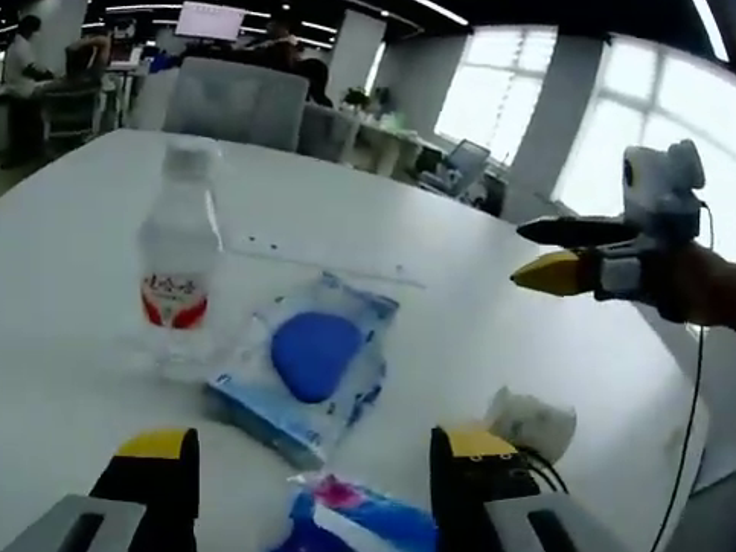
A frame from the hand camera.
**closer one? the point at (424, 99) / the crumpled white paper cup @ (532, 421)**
It's the crumpled white paper cup @ (532, 421).

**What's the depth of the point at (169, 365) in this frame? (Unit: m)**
0.220 m from the camera.

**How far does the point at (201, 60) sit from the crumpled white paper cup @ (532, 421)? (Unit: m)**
That's roughly 1.283 m.

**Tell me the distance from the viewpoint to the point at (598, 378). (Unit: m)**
Depth: 0.409 m.

